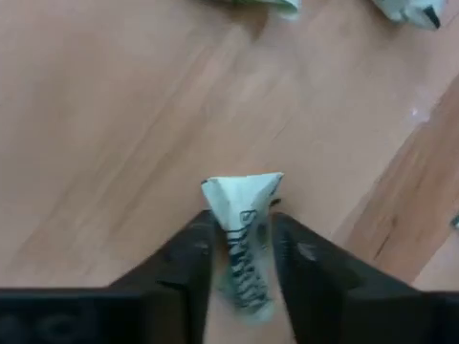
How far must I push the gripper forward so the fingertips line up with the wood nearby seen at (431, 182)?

It's 0.016 m.

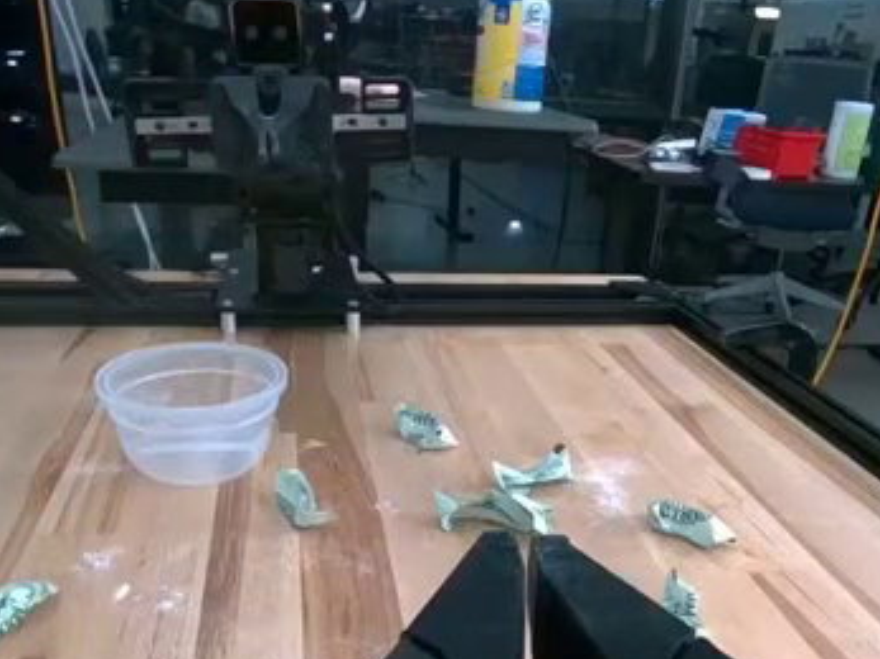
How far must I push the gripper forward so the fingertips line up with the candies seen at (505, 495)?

It's 0.312 m.

